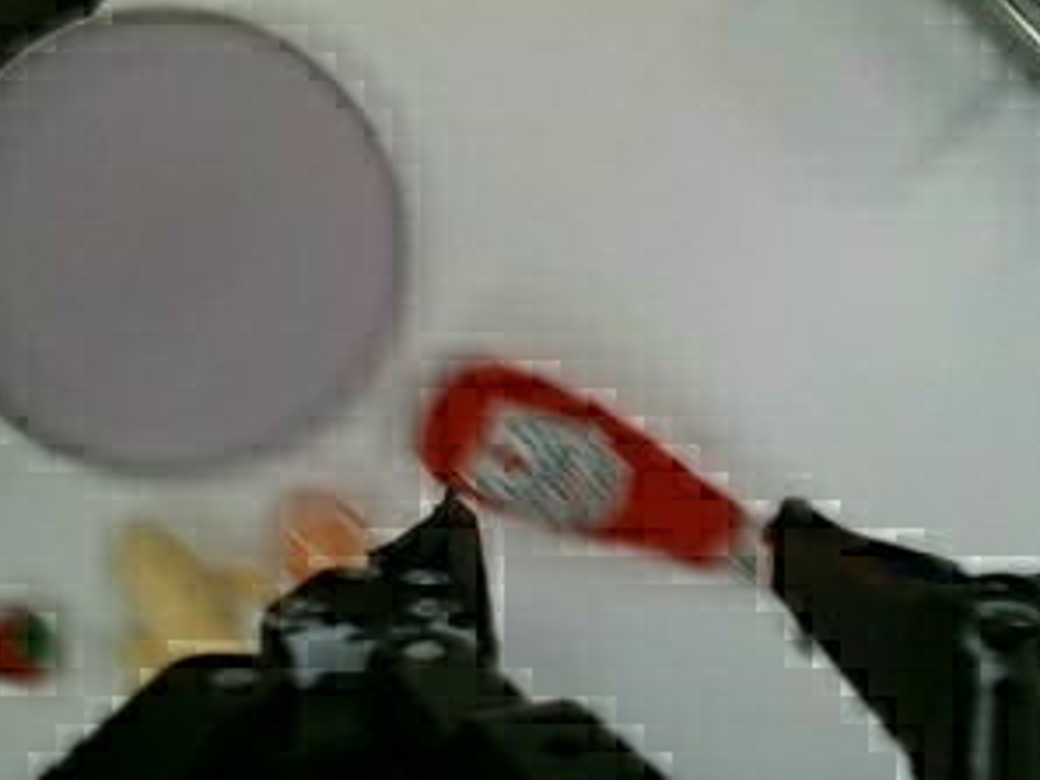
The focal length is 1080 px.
From the viewpoint of this photo, the Ketchup is 53.4 centimetres away.
Tip to tip, the Ketchup measures about 18.1 centimetres.
A grasp on the Ketchup requires a jaw opening of about 6.3 centimetres.
